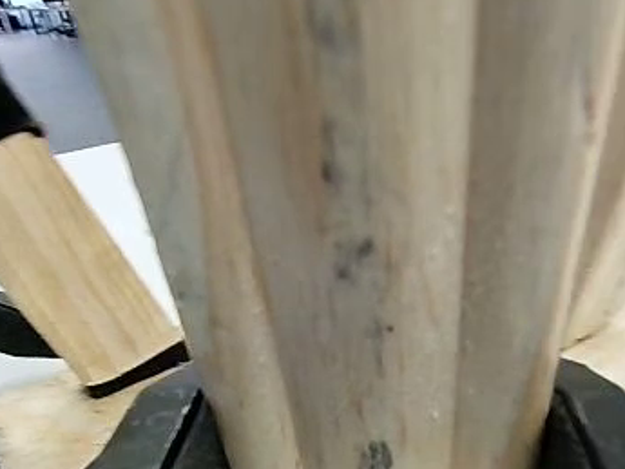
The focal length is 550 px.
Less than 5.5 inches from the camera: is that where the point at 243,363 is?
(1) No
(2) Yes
(2) Yes
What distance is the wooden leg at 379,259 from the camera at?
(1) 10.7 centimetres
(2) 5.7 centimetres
(2) 5.7 centimetres
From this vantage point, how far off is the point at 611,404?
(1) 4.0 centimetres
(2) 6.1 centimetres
(2) 6.1 centimetres
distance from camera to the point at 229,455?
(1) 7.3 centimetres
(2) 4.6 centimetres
(1) 7.3 centimetres
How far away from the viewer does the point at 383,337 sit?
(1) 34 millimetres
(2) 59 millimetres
(2) 59 millimetres
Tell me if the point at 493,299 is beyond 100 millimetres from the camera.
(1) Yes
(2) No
(2) No
